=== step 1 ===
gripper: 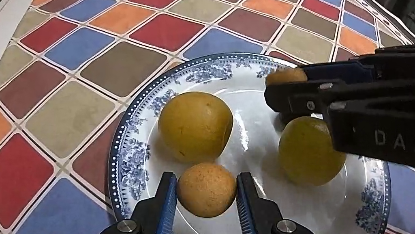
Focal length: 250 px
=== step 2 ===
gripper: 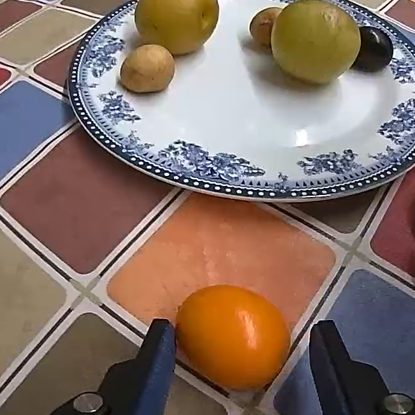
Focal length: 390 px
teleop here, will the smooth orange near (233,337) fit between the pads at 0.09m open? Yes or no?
yes
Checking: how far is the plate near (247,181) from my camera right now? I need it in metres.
around 0.158m
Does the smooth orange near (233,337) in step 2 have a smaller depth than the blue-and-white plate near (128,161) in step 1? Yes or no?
yes
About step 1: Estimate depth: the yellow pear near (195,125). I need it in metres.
around 0.146m
